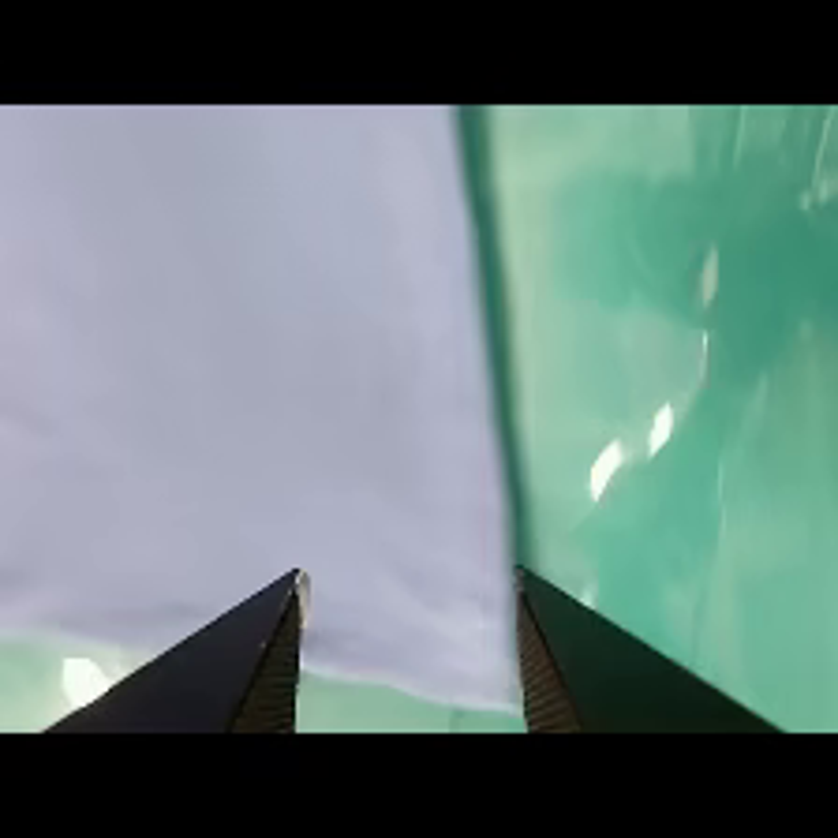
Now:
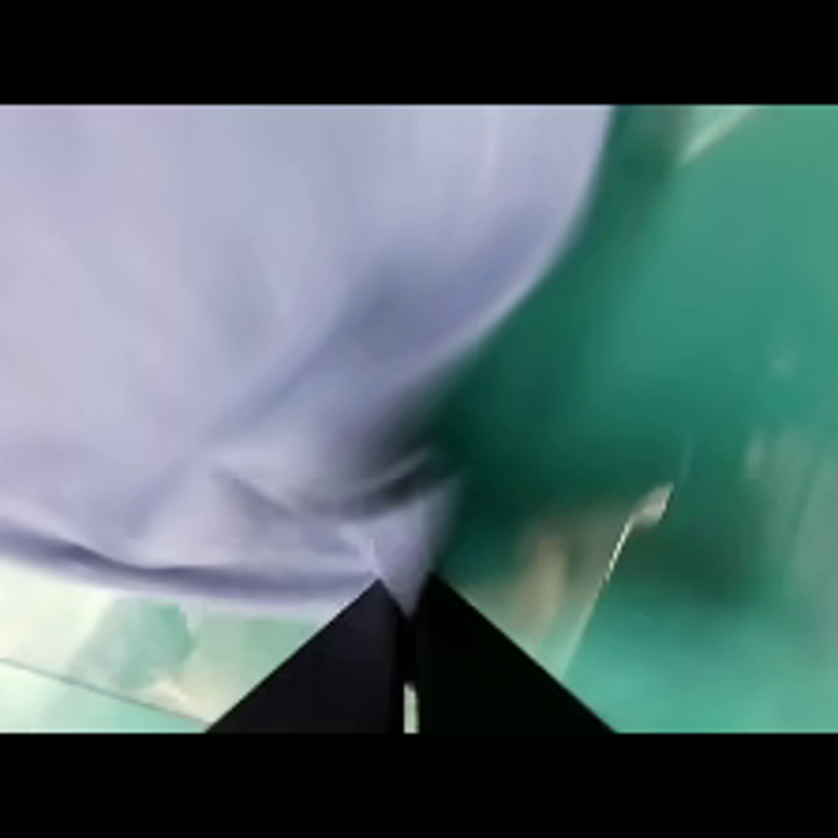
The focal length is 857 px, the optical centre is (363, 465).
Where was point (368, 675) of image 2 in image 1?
on the gripper
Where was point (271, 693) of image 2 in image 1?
on the gripper
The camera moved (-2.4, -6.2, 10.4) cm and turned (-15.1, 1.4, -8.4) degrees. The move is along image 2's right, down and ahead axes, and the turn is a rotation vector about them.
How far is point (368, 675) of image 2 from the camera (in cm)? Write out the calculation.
Match in image 1: it moves with the camera, so can't triangulate
Depth ~ 12.0 cm
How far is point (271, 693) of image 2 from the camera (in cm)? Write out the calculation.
Match in image 1: it moves with the camera, so can't triangulate
Depth ~ 11.3 cm
